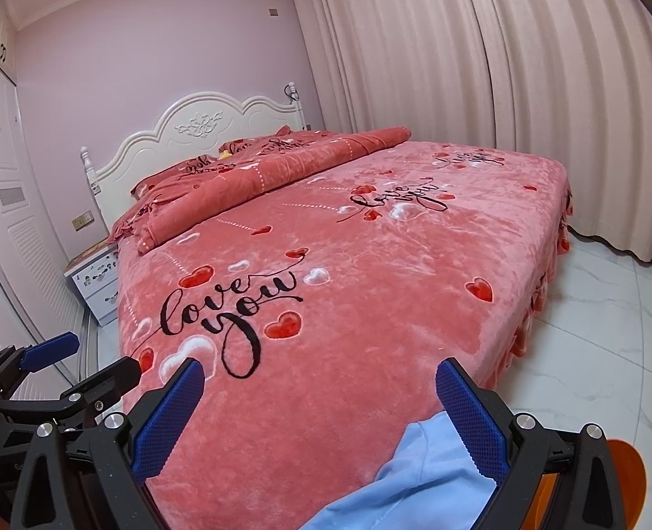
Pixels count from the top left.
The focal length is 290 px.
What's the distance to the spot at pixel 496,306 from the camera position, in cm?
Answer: 37.6 centimetres
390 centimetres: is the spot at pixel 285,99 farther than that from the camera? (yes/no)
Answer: no
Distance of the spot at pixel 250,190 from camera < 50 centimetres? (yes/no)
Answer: no
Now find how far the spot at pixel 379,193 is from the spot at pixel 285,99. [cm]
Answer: 199.3 centimetres
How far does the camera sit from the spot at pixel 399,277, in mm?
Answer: 441 millimetres
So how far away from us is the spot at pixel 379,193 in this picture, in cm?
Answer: 84.5 centimetres
